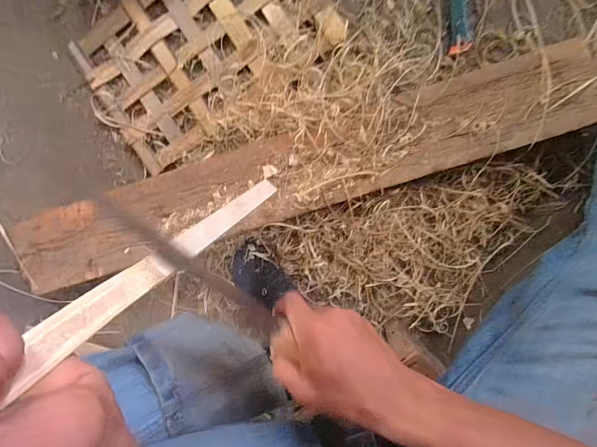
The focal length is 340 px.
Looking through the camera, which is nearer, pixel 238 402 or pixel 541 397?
pixel 541 397

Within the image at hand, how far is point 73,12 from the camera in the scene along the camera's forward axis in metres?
0.513

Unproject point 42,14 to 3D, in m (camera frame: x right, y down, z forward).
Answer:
(-0.375, -0.308, 0.520)

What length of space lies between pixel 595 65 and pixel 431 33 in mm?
214

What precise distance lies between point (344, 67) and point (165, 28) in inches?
10.43

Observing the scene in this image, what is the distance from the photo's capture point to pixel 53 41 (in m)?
0.523

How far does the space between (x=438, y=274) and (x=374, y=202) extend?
0.152m

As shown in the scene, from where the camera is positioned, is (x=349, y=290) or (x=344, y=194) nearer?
(x=344, y=194)

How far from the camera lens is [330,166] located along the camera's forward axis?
0.454 metres

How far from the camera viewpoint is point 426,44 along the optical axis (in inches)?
18.07

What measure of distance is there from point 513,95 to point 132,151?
21.24 inches

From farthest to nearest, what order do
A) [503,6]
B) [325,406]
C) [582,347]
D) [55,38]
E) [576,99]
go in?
1. [55,38]
2. [503,6]
3. [576,99]
4. [582,347]
5. [325,406]

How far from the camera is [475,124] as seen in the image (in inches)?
16.67

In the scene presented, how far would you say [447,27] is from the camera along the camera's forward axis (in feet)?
1.487

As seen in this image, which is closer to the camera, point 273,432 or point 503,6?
point 273,432

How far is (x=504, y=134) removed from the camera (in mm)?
414

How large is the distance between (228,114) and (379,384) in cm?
39.4

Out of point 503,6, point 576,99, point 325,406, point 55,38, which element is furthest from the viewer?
point 55,38

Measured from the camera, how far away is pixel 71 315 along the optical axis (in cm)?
19.8

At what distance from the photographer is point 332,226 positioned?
0.483 meters

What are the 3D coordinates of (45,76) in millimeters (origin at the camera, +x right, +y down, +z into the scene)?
(-379, -222, 532)

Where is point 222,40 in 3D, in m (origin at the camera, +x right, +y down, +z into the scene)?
(-0.106, -0.260, 0.487)

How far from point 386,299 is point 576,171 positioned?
32.2 cm
